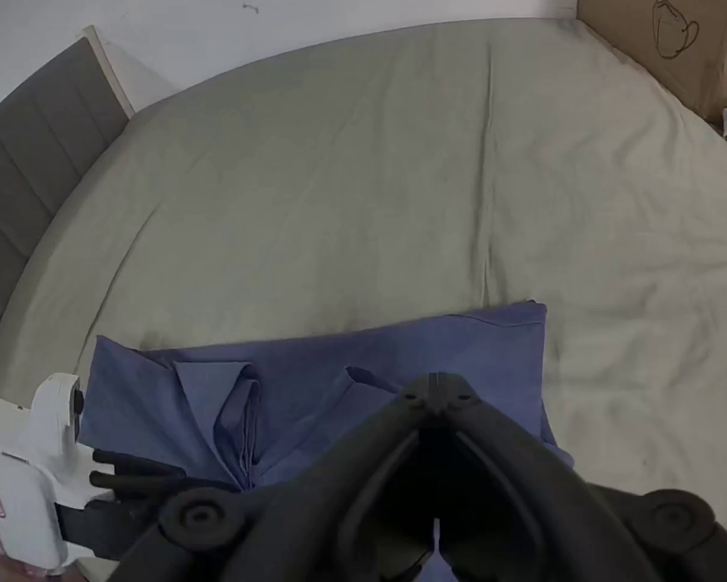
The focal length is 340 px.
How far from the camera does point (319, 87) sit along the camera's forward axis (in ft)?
1.913

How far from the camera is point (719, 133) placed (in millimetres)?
274

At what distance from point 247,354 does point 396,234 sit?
0.588 feet

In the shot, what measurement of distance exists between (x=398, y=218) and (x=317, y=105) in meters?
0.335

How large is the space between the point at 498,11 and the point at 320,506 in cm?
105.0

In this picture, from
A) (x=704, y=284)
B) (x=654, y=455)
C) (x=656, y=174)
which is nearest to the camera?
(x=654, y=455)

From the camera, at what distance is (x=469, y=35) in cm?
60.6

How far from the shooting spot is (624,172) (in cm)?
29.2

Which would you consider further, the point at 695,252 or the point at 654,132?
the point at 654,132

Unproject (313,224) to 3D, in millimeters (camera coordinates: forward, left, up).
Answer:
(369, 55, 71)

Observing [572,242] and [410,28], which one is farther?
[410,28]

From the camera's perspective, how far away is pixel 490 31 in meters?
0.606

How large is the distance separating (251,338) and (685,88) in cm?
74.1

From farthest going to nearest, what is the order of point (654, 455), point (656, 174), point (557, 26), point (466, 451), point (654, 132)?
point (557, 26)
point (654, 132)
point (656, 174)
point (654, 455)
point (466, 451)

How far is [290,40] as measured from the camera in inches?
31.37

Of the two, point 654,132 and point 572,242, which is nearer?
point 572,242

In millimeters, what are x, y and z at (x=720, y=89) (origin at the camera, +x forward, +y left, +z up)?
(248, -532, 290)

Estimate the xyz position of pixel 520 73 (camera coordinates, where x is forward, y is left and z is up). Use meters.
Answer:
(0.458, -0.257, 0.371)

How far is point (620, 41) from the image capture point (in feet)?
1.503

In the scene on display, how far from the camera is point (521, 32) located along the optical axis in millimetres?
576

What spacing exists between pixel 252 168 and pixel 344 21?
2.022 feet

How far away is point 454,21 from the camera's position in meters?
0.700

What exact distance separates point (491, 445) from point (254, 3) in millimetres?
1084
